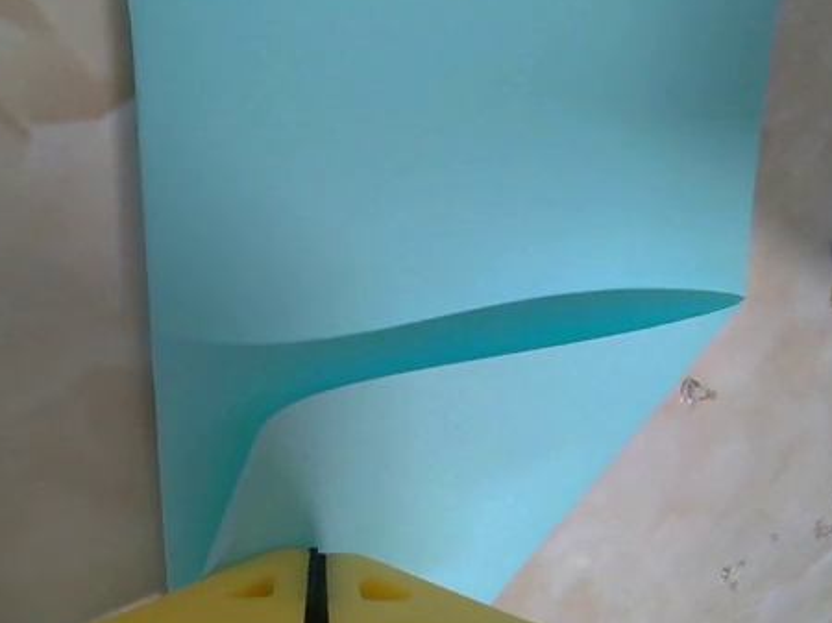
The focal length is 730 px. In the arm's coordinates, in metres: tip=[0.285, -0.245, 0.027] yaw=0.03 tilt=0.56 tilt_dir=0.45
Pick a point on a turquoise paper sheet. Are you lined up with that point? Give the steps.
Turquoise paper sheet: pixel (450, 104)
Going straight down, the gripper lands at: (276, 543)
Offset right in the image ≈ 0.027 m
Offset up in the image ≈ 0.061 m
Image right, in the arm's axes = (cos(yaw), sin(yaw)) = (cos(0.03), sin(0.03)) = (1.000, 0.030)
Image up, in the arm's axes = (-sin(yaw), cos(yaw)) = (-0.030, 1.000)
Move = offset right * image right + offset up * image up = 0.027 * (1.000, 0.030) + 0.061 * (-0.030, 1.000) = (0.025, 0.062) m
New position = tip + move = (0.285, -0.245) + (0.025, 0.062) = (0.310, -0.183) m
Distance to move = sqrt(0.025^2 + 0.062^2) = 0.067 m
Lined up (within 0.02 m)? 0.067 >= 0.02, so no
